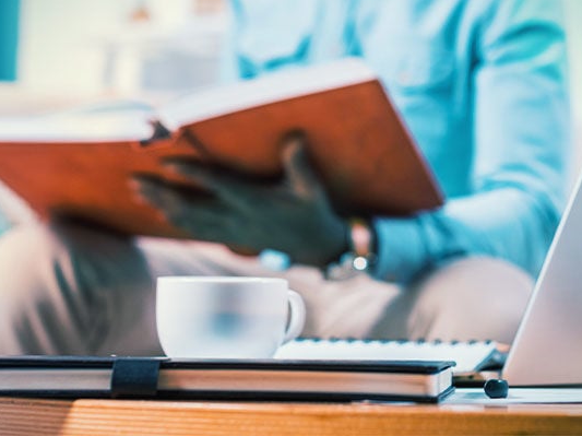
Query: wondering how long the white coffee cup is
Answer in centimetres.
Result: 7.5
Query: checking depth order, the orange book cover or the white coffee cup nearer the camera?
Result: white coffee cup
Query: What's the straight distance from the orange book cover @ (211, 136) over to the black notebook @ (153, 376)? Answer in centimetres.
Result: 48.3
